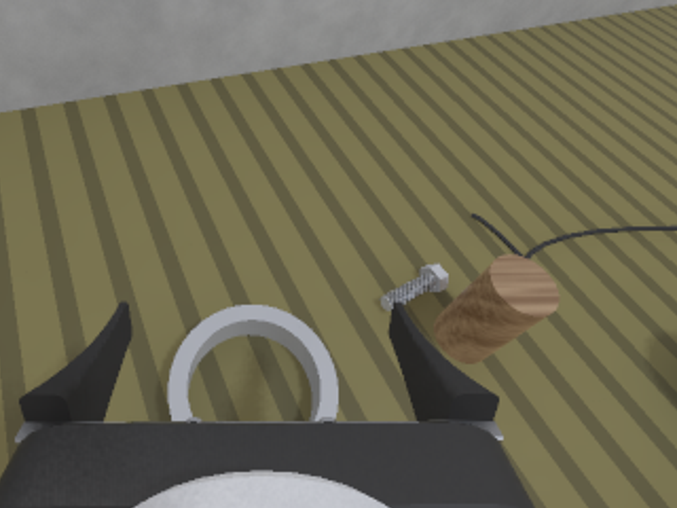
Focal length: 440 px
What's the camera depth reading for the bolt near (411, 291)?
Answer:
The camera is 12.9 inches from the bolt near (411, 291).
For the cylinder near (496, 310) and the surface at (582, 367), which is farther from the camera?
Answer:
It would be the surface at (582, 367).
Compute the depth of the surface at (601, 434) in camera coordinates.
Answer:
I'd say 12.8 inches.
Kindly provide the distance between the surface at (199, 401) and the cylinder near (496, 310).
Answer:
I'd say 7.1 inches.
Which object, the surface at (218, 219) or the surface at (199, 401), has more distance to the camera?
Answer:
The farther one is the surface at (218, 219).
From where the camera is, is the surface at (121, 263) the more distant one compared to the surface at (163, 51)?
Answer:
no
